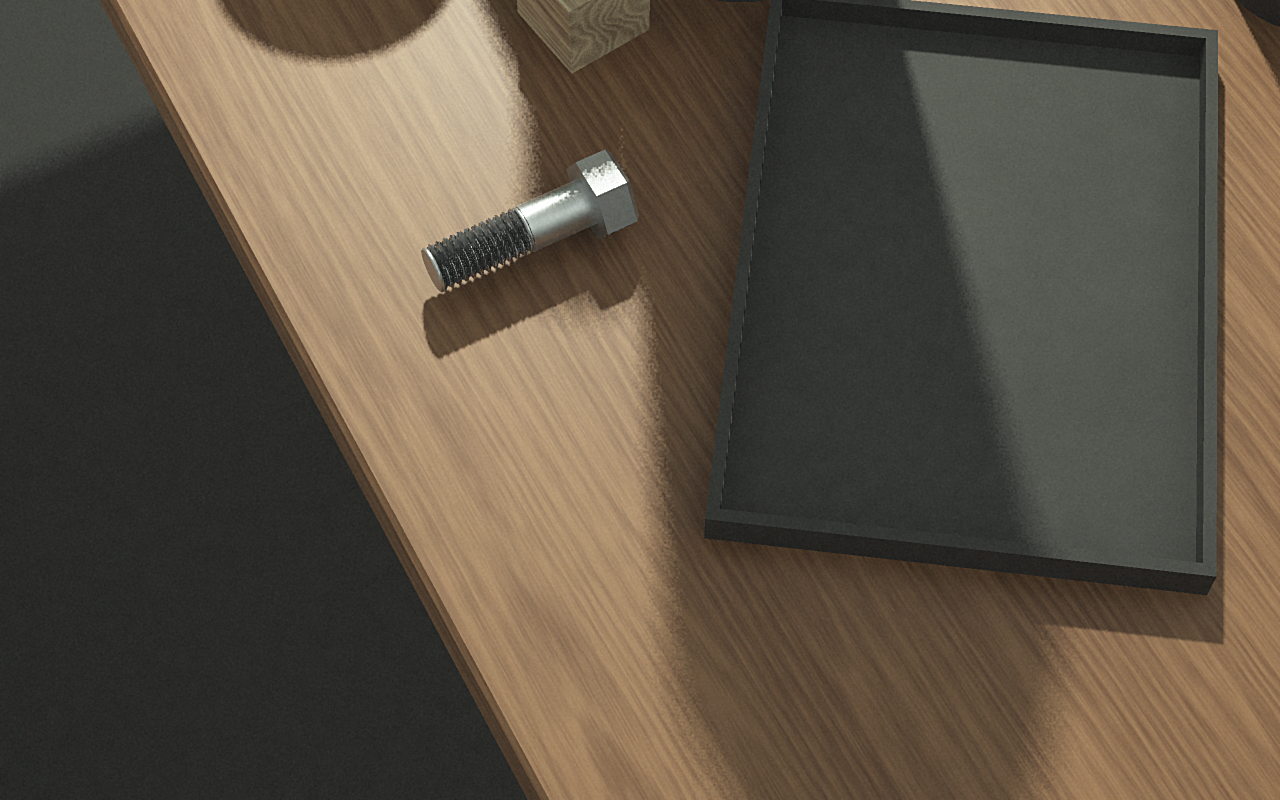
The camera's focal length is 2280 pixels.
Input: Let me know the depth of the bolt near (538, 222). Round it.
Output: Approx. 0.72m.
Input: Point (83, 706) closer than the tray near (978, 295)? Write 1 for yes and 0 for no.
Output: 0
Input: What distance separates point (1182, 52) from the camera? Round it.
Output: Approx. 0.77m.
Input: I'd like the distance from the camera to point (1035, 198). Round it.
Output: Approx. 0.74m.
Input: How far is point (1051, 559) from me, looking through this camera? Round it.
Output: Approx. 0.67m.
